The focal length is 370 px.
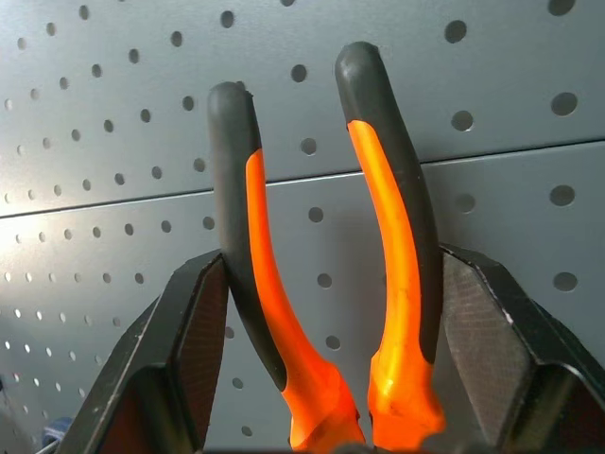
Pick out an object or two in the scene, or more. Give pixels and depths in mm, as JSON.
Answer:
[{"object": "pliers", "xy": [400, 274], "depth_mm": 84}]

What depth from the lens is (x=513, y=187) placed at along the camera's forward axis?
4.46 inches

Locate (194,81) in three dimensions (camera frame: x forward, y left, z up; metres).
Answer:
(0.152, 0.042, 0.059)

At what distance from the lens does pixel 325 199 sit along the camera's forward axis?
0.449 feet

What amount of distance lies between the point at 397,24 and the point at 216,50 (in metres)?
0.070

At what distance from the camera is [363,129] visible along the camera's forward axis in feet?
0.276

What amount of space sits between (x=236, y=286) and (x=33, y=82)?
0.185m

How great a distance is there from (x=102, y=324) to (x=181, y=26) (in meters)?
0.161

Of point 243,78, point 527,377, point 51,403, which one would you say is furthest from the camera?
point 51,403

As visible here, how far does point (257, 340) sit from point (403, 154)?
0.053 meters

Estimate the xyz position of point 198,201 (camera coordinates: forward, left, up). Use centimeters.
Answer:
(16.3, 4.4, 1.1)

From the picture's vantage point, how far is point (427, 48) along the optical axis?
0.377ft

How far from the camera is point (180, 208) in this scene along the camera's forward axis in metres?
0.168

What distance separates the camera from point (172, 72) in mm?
155

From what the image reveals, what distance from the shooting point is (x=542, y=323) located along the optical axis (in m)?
0.065

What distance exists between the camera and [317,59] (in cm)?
12.9

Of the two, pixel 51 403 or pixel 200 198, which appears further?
pixel 51 403

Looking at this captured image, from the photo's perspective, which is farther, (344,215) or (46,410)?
(46,410)
